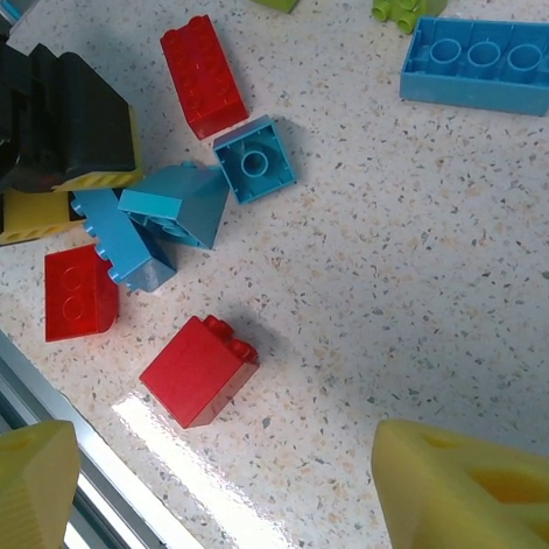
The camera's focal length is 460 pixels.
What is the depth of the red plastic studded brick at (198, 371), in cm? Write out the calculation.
Actual span ≈ 4.7 cm
Endpoints: (166, 409), (233, 332)
Apparent span = √((233 - 166)² + (409 - 332)²) = 102 px
Depth = focal length × actual span / apparent span = 460 × 4.7 / 102 = 21.2 cm
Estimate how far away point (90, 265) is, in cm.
23.8
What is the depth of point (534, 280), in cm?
19.2
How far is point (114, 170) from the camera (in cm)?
20.3
